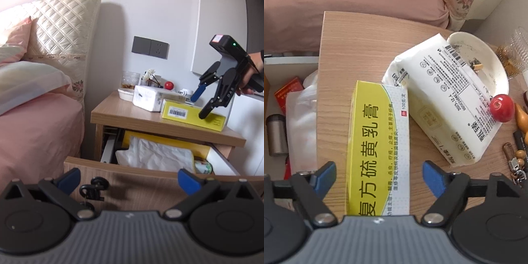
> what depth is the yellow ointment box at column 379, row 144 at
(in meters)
0.163 metres
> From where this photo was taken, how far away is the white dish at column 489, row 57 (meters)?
0.299 metres
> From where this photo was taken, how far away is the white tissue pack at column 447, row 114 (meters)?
0.180 metres
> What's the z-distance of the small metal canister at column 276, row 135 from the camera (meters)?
0.269 metres
